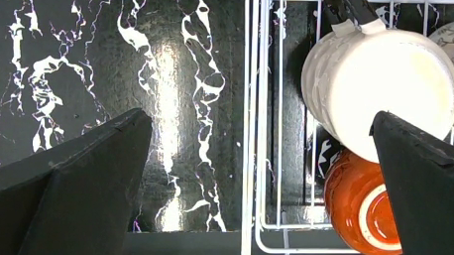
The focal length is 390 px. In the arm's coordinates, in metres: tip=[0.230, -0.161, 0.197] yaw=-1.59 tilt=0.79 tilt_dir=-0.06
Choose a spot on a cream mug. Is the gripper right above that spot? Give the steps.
Cream mug: pixel (381, 89)
Where the gripper would land: (255, 76)
Error right in the picture ≈ 0.072 m
Error up in the picture ≈ 0.002 m
Picture right, in the arm's axes = (cos(yaw), sin(yaw)) = (cos(-1.59), sin(-1.59)) = (-0.019, -1.000)
Picture up, in the arm's axes = (-sin(yaw), cos(yaw)) = (1.000, -0.019)
Move = error right · picture right + error up · picture up = 0.072 · (-0.019, -1.000) + 0.002 · (1.000, -0.019) = (0.001, -0.072) m
Goal = tip + move = (0.230, -0.161) + (0.001, -0.072) = (0.231, -0.233) m
Length of the move = √(0.001² + (-0.072)²) = 0.072 m
Lined up (within 0.02 m)? 0.072 ≥ 0.02, so no
